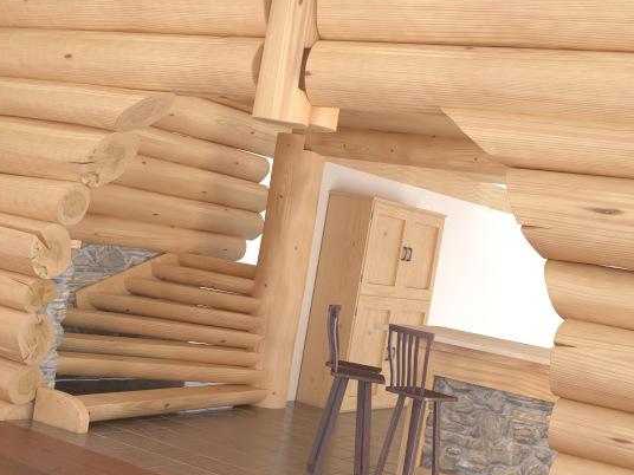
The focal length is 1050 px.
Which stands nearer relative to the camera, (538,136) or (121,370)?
(538,136)

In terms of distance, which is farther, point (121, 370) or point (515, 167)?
point (121, 370)

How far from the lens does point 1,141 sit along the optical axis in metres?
8.74

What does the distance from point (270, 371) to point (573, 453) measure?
552cm

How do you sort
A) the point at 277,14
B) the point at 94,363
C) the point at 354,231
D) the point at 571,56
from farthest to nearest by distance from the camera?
the point at 354,231 → the point at 94,363 → the point at 277,14 → the point at 571,56

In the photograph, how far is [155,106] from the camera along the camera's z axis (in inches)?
315

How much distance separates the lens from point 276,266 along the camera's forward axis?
1108 cm

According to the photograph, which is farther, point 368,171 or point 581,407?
point 368,171

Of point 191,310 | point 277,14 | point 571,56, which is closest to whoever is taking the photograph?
point 571,56

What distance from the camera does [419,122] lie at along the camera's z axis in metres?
9.50

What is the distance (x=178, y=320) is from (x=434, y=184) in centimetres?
449

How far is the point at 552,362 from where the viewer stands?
5920mm

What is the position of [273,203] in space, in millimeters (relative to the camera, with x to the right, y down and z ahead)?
(-459, -358, 11157)

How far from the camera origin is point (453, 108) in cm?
655

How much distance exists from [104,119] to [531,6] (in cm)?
349

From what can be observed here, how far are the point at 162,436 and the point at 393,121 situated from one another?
353 cm

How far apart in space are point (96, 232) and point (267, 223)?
1812mm

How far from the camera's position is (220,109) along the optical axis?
11.9 metres

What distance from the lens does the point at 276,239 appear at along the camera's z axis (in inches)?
437

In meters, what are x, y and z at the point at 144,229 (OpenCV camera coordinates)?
(-1.84, -0.08, 11.18)

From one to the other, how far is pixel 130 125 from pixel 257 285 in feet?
11.2

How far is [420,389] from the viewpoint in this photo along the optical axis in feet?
25.8

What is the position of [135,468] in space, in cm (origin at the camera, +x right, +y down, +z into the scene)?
(-131, 166, 751)
